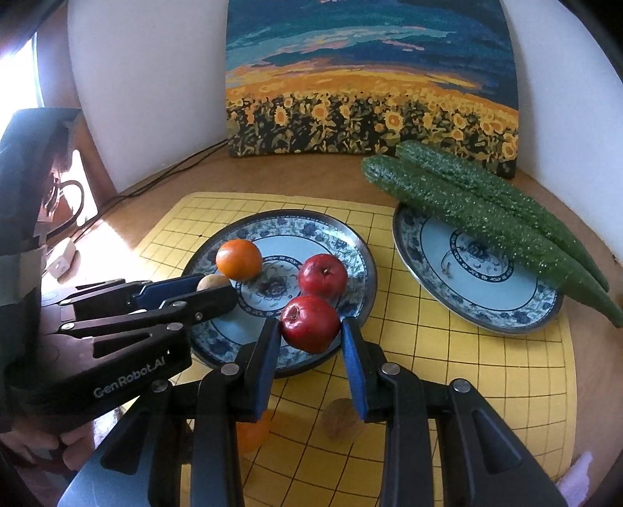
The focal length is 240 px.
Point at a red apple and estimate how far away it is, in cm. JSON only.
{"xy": [310, 323], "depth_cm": 11.1}
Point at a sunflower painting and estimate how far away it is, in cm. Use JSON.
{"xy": [329, 76], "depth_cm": 27.9}
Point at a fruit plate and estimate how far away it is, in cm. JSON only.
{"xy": [286, 236], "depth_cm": 20.8}
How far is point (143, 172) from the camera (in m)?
0.403
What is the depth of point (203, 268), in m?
0.187
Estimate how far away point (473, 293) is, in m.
0.147
